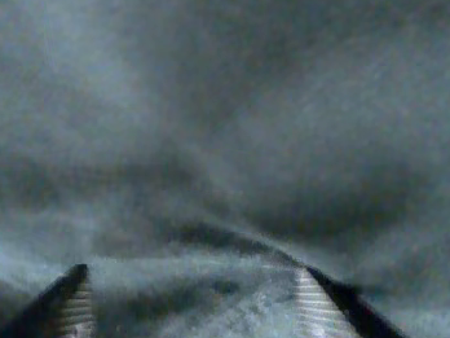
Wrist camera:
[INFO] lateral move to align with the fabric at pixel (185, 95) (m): 0.004 to the left
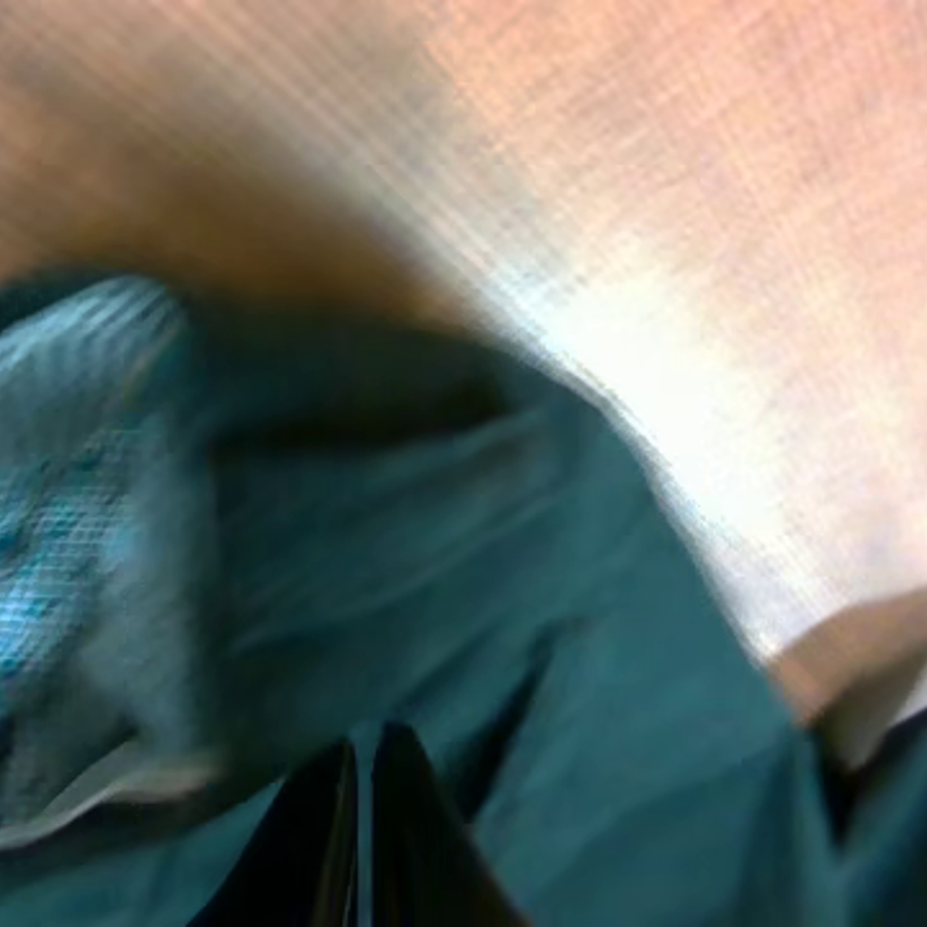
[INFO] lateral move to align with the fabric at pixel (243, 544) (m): 0.016 to the left
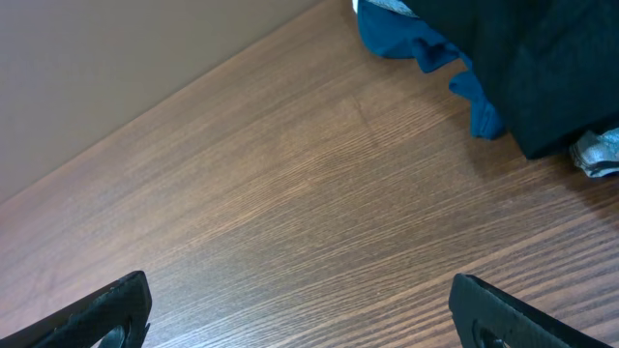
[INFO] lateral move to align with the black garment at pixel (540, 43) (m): 0.142 to the right
